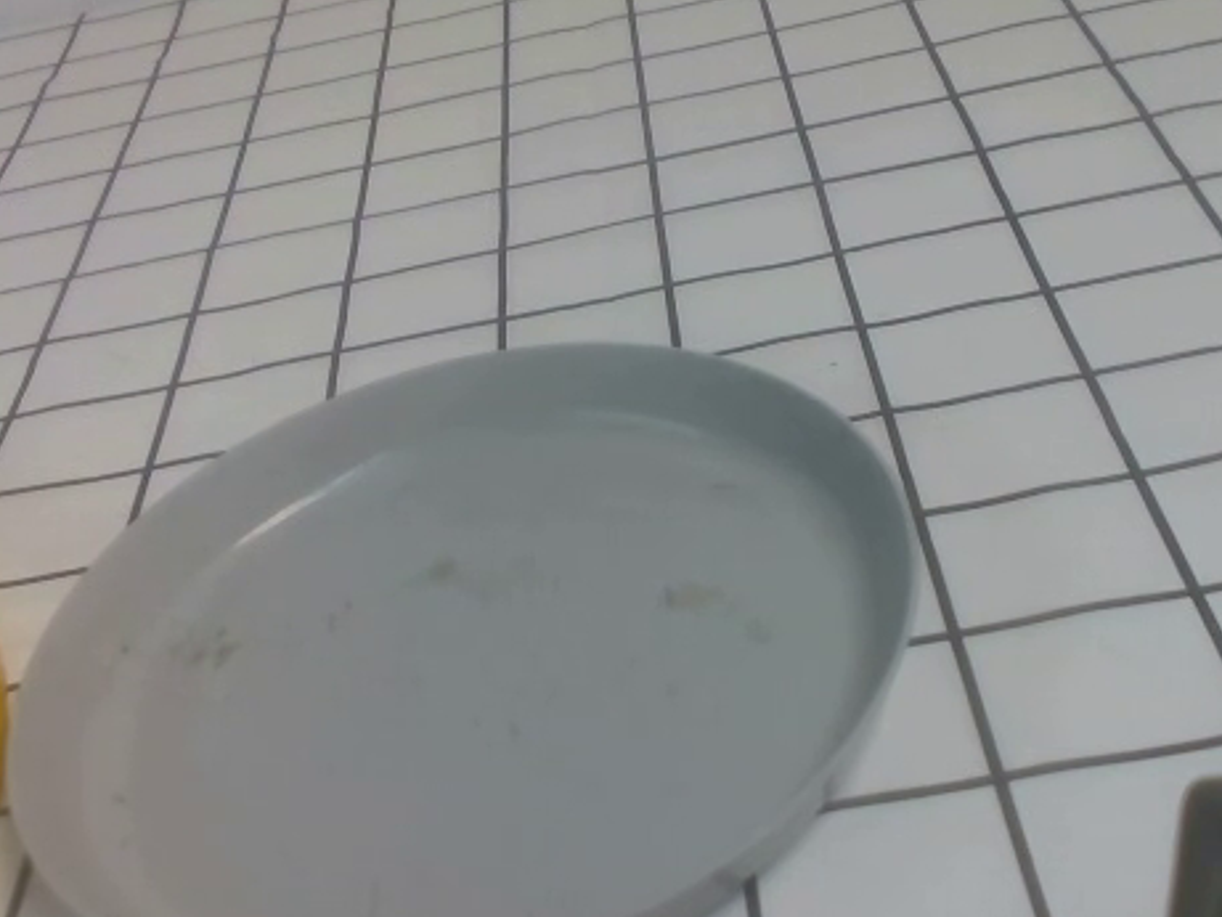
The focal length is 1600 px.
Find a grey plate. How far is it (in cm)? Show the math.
Position in the image: (465, 682)
Edges: (25, 837), (907, 526)
Size in the image = sqrt((907 - 25)^2 + (837 - 526)^2) = 935 px
Actual size: about 18.5 cm
Distance = focal length * actual size / size in the image = 1600 * 18.5 / 935 = 31.7 cm
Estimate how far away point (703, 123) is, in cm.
53.3
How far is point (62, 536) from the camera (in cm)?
41.8
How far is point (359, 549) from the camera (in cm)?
38.3
